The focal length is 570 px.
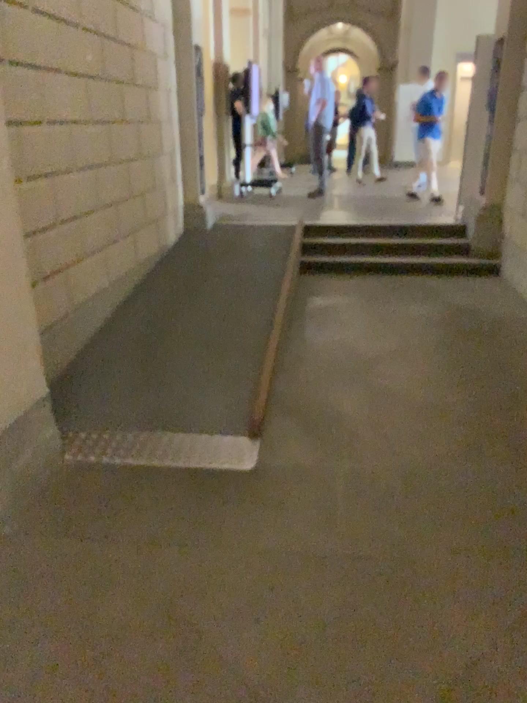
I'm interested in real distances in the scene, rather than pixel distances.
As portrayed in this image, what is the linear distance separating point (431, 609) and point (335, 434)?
3.73ft

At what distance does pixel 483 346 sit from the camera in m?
4.02

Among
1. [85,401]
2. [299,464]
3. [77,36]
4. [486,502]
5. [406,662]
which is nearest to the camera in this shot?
[406,662]

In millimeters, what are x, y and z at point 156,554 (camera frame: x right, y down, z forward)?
(-388, 771, 2096)

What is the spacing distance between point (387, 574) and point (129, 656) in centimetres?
90

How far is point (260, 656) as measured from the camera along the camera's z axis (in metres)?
1.68

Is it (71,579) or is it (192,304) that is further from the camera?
(192,304)

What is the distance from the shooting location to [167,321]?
13.4 feet

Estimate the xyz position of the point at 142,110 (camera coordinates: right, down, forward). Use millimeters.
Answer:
(-1025, -2002, 4906)

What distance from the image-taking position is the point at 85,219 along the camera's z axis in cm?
378

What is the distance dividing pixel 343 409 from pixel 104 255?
2.12 meters

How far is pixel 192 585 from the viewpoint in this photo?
196cm

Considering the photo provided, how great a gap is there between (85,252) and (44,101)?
3.36ft

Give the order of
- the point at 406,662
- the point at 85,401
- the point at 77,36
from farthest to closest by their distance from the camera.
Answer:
the point at 77,36, the point at 85,401, the point at 406,662

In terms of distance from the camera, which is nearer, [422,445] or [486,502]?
[486,502]

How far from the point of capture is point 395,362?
375 centimetres

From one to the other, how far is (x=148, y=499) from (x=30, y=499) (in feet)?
1.60

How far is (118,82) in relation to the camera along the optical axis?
4.31 m

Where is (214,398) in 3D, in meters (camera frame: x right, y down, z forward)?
(-0.27, 0.30, 3.16)

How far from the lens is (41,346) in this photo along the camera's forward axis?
11.0ft

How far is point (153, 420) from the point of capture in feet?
9.75

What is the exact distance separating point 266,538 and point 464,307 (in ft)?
11.0
